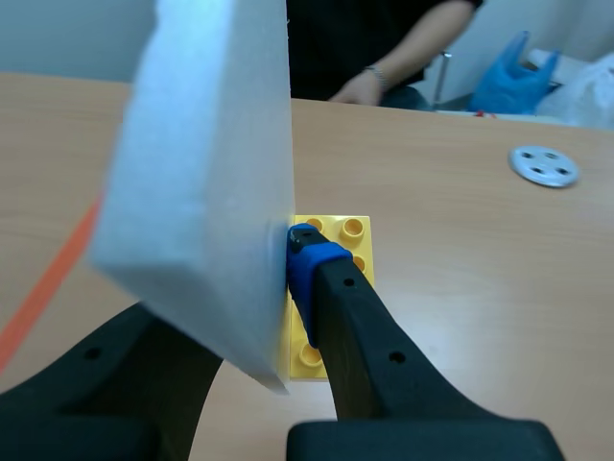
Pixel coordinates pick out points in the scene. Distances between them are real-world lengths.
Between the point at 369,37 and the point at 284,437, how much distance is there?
0.67m

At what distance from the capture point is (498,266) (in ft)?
1.15

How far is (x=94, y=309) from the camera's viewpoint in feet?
0.98

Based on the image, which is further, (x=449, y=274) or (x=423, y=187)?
(x=423, y=187)

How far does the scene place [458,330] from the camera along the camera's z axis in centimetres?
30.5

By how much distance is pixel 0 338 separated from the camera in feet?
0.92

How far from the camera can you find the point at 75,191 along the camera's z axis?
38.6 cm

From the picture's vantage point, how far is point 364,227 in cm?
15.6

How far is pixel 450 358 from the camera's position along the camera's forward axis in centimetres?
28.9

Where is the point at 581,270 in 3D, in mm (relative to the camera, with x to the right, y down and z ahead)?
(255, 40, 352)

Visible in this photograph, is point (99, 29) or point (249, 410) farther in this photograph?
point (99, 29)

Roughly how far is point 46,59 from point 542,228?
1.05m

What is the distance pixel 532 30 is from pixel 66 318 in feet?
6.97

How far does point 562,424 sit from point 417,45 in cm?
64.5

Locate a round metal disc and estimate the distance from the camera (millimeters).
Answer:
[544, 165], 452 millimeters

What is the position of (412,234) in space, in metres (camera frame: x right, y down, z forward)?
(0.098, 0.006, 0.371)

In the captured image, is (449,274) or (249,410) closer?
(249,410)

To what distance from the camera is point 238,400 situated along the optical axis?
26.1 centimetres

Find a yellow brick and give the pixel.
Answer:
(362, 246)
